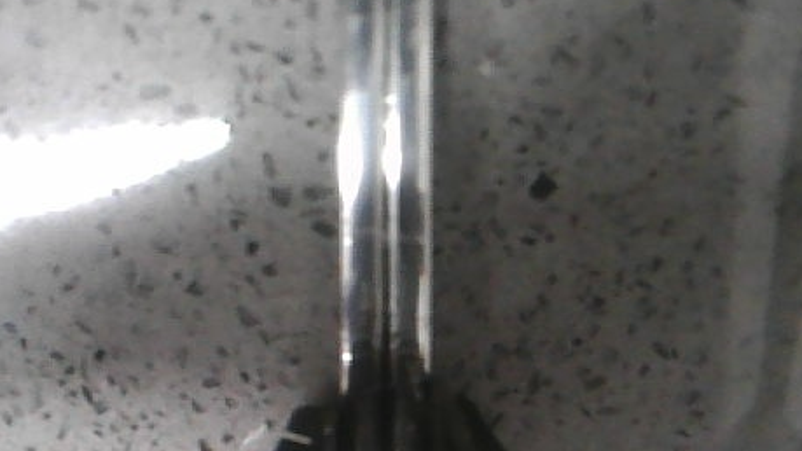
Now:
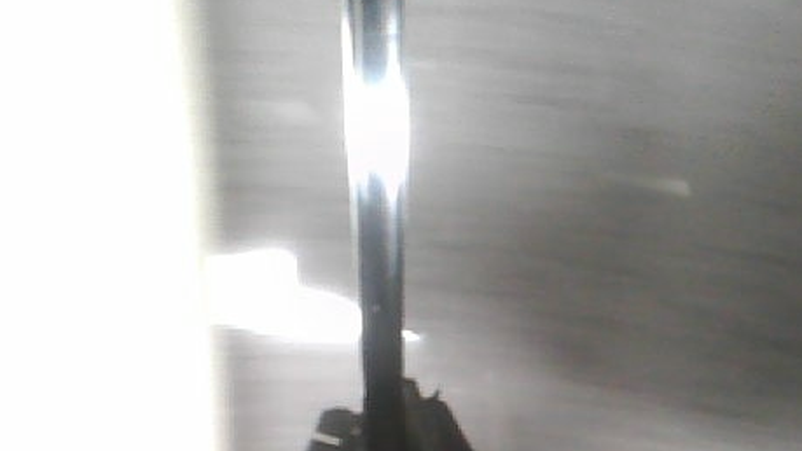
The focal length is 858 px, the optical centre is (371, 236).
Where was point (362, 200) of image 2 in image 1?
moved
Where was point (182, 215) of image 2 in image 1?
out of view
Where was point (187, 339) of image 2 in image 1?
out of view
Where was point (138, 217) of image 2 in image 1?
out of view
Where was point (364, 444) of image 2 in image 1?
on the gripper
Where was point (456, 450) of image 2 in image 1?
on the gripper
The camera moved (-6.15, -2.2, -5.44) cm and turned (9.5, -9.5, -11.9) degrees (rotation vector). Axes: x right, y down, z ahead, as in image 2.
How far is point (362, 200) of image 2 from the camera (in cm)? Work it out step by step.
Same point in image 1: it moved, so can't triangulate
Depth by eye ≈ 12.1 cm
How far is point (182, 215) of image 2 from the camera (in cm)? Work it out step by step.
Same point in image 1: out of view, so can't triangulate
Depth by eye ≈ 17.6 cm
